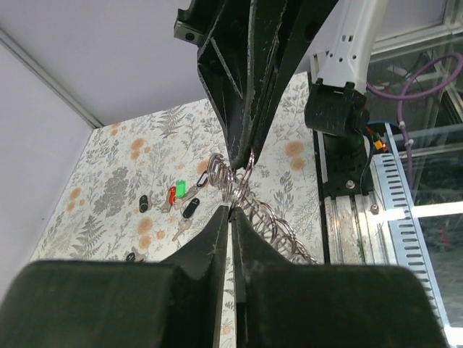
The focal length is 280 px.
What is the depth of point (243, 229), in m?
0.110
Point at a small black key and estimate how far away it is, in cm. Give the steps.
Pixel: (193, 204)
Edge pixels: (185, 217), (196, 198)
Size in the image = √((196 - 185)² + (217 - 198)²) = 22 px
Actual size ≈ 4.6 cm
Distance from the camera = focal length · actual size / size in the image = 280 · 4.6 / 22 = 58.5 cm
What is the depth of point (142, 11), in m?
0.656
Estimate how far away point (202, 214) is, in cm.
56.6
